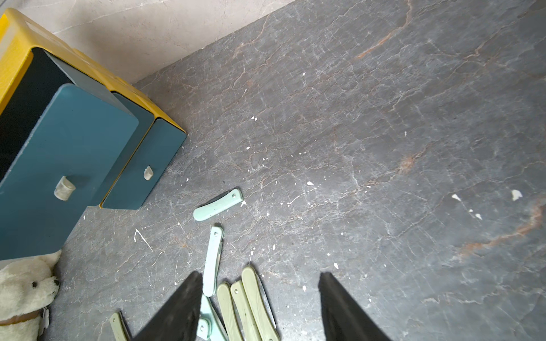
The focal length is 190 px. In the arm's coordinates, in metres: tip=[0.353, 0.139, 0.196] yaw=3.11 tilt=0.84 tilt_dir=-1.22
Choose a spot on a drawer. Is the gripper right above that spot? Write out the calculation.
Drawer: pixel (162, 142)
Going straight down, the gripper lands at: (316, 251)
Gap right in the image ≈ -0.261 m
Gap up in the image ≈ 0.171 m
Image right, in the arm's axes = (cos(yaw), sin(yaw)) = (cos(3.11), sin(3.11)) = (-1.000, 0.032)
Image up, in the arm's axes = (-sin(yaw), cos(yaw)) = (-0.032, -1.000)
Move = gap right × image right + gap up × image up = -0.261 × (-1.000, 0.032) + 0.171 × (-0.032, -1.000) = (0.256, -0.179) m
New position = tip + move = (0.353, 0.139) + (0.256, -0.179) = (0.609, -0.040) m
Length of the move = √(0.256² + (-0.179)²) = 0.312 m
Lined up (within 0.02 m)? 0.312 ≥ 0.02, so no
